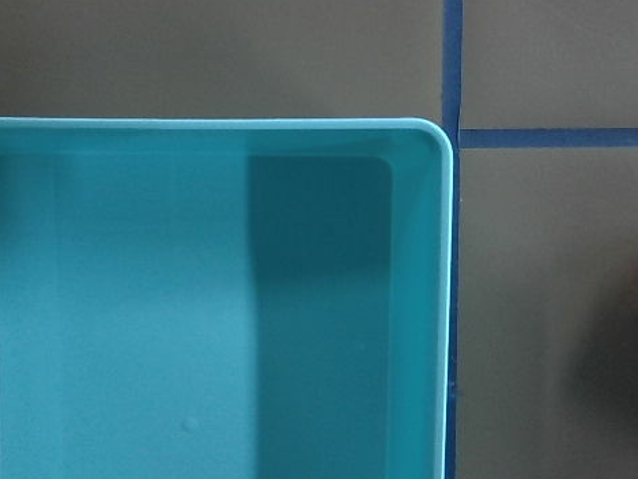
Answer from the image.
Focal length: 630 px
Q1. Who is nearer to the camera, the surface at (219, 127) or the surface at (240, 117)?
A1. surface at (219, 127)

